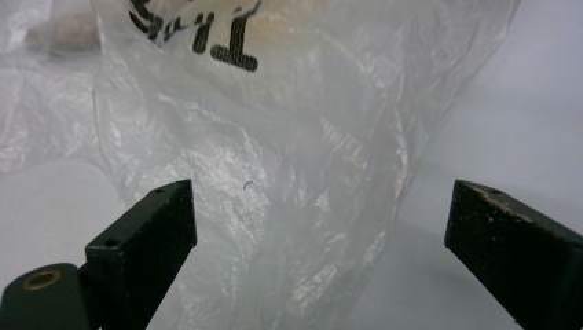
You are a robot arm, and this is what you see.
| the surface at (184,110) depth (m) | 0.143 |
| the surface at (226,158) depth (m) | 0.123 |
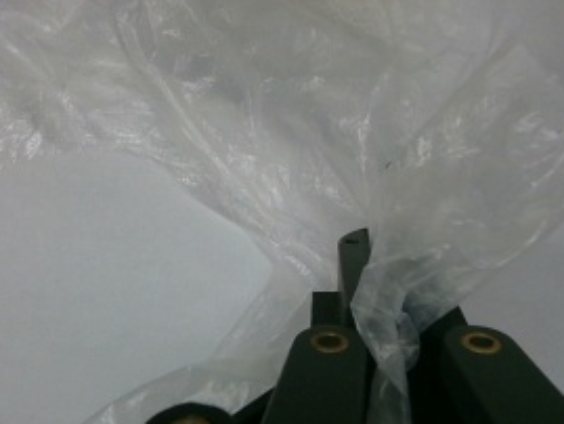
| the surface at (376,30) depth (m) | 0.131 |
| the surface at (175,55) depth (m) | 0.135 |
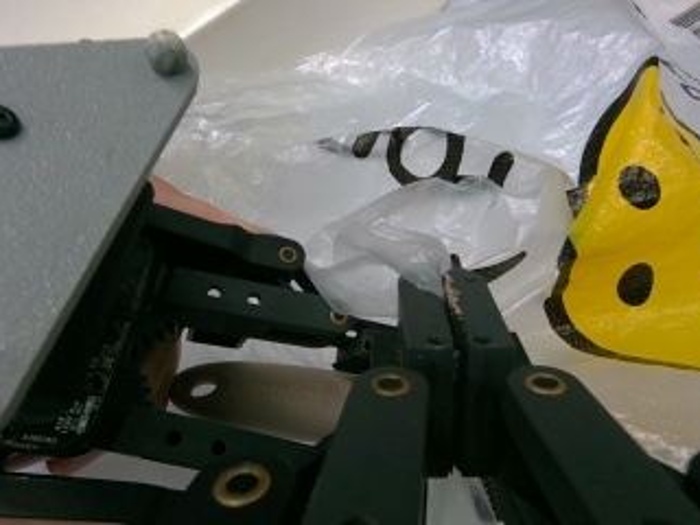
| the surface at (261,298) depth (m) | 0.118 |
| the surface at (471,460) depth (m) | 0.093 |
